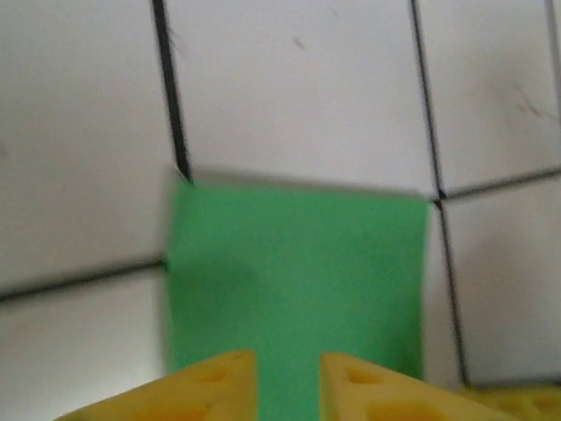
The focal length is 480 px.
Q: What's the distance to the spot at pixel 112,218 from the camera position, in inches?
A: approx. 4.5 in
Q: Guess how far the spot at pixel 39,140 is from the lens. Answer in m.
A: approx. 0.107 m
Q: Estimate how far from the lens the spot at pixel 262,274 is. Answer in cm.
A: approx. 13.8 cm
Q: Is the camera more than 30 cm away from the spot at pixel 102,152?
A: no
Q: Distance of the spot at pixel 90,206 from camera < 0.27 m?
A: yes
